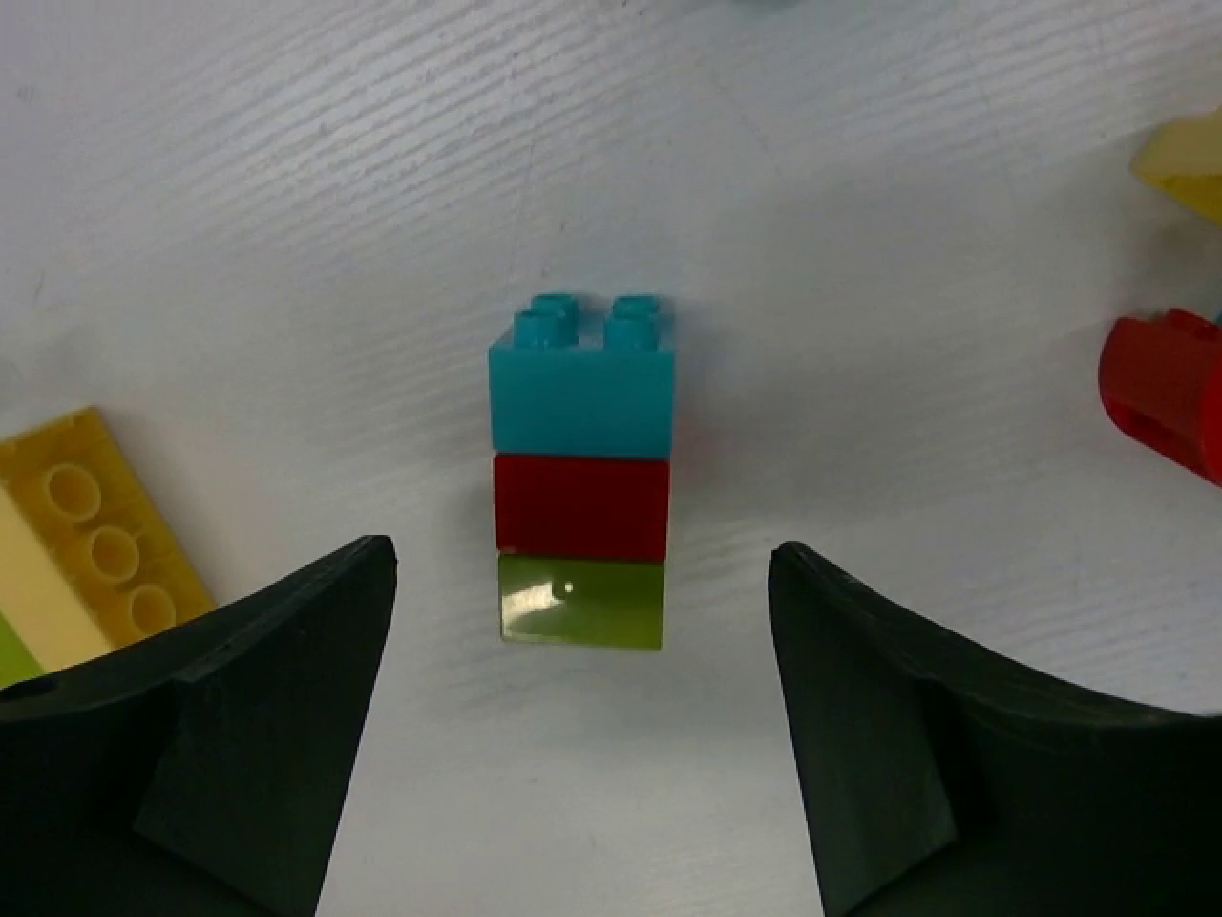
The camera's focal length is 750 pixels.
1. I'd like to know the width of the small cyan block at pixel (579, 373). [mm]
Around 31 mm, I'd say.
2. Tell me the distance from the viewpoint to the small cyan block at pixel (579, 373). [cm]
Estimated at 12.6 cm.
